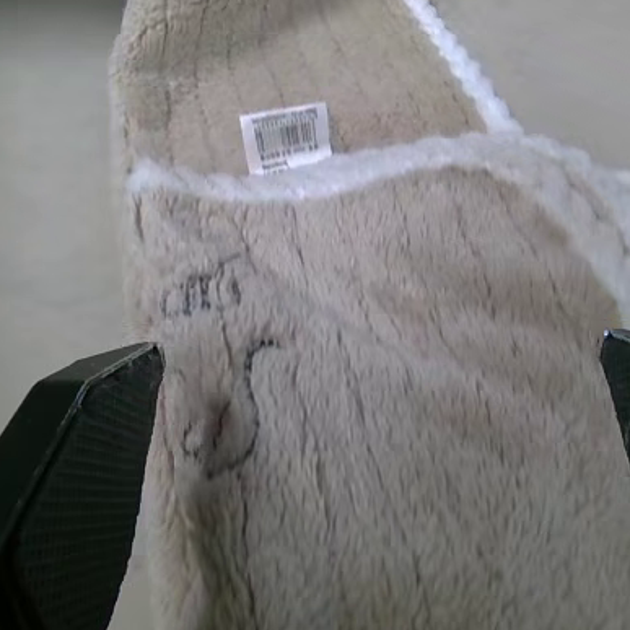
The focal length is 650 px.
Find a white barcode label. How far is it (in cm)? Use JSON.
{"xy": [285, 137], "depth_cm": 16.2}
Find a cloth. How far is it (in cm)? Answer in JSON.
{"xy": [365, 500], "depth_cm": 10.3}
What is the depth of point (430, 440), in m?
0.109
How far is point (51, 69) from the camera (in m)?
0.229
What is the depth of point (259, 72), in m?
0.198
